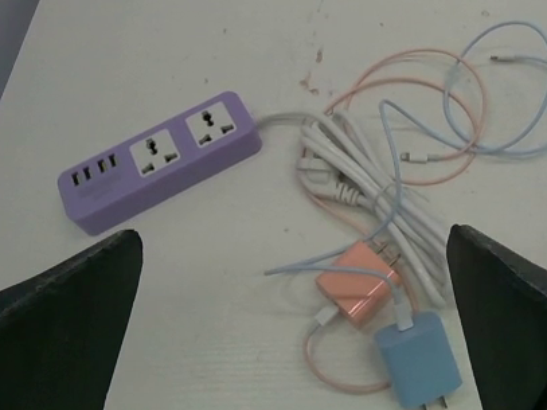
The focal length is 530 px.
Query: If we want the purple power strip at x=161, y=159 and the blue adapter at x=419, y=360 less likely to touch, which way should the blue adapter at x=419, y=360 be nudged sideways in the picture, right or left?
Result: Right.
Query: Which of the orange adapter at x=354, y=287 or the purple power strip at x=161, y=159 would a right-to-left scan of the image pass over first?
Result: The orange adapter.
